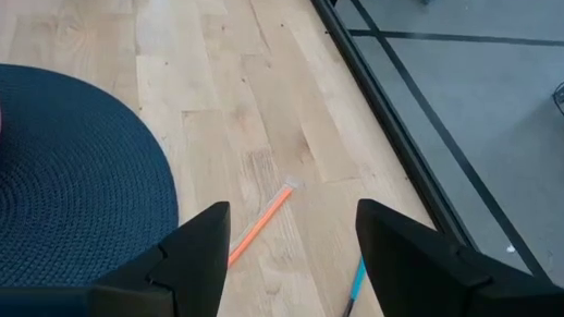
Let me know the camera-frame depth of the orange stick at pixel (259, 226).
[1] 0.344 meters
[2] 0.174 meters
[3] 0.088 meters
[1]
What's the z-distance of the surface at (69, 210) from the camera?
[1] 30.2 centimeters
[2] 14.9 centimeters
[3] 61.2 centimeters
[1]
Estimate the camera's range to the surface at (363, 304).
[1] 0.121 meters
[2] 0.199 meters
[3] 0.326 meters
[3]
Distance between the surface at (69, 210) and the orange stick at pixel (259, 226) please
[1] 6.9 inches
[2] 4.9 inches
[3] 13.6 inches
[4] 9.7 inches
[1]
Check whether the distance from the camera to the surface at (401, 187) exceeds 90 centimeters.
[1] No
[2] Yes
[1]
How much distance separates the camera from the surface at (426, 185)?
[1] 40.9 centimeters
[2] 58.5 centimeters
[1]
